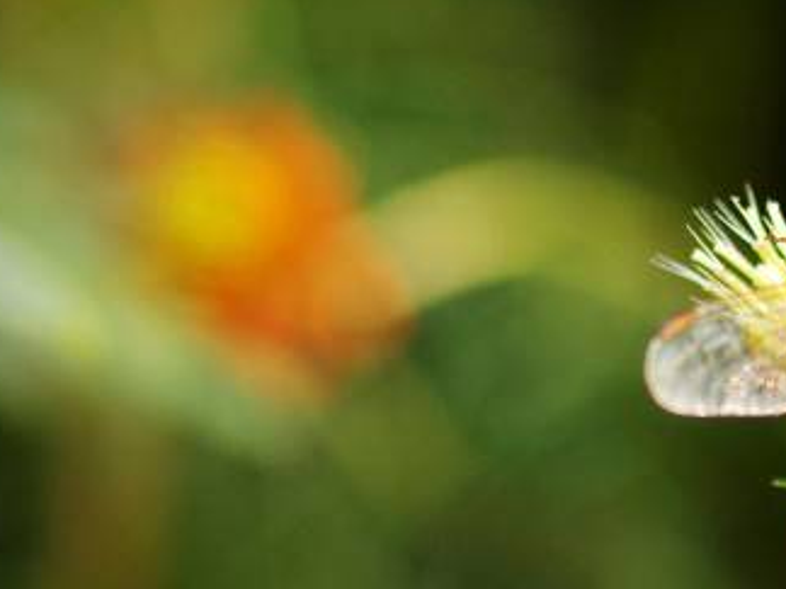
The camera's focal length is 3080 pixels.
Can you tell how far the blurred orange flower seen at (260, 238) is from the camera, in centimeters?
25.6 centimeters or so.
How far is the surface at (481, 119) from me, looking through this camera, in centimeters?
32.9 centimeters, roughly.
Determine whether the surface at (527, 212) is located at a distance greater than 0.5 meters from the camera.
no
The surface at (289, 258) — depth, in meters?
Estimated at 0.257 meters.
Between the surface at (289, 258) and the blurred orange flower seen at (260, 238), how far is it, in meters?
About 0.003 meters apart.
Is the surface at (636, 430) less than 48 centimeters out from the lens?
yes
